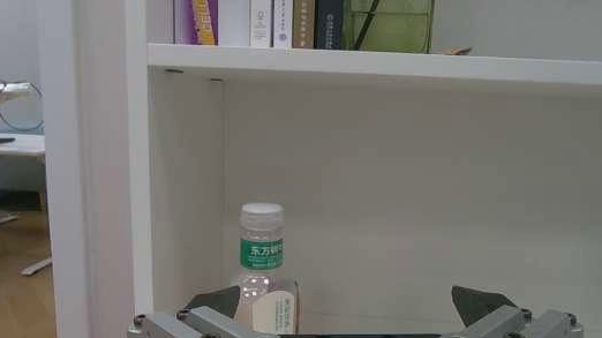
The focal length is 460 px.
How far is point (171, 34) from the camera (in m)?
0.42
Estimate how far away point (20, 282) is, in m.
2.49
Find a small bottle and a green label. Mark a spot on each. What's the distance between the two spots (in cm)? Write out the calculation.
Small bottle: pixel (399, 25), depth ≈ 46.9 cm
Green label: pixel (261, 256), depth ≈ 42.1 cm
Gap in the image plane ≈ 26.9 cm
Depth gap = 46.9 - 42.1 = 4.8 cm
Total distance = √(gap in the image plane² + depth gap²) = √(26.9² + 4.8²) = 27.3 cm
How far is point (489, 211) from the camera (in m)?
0.62
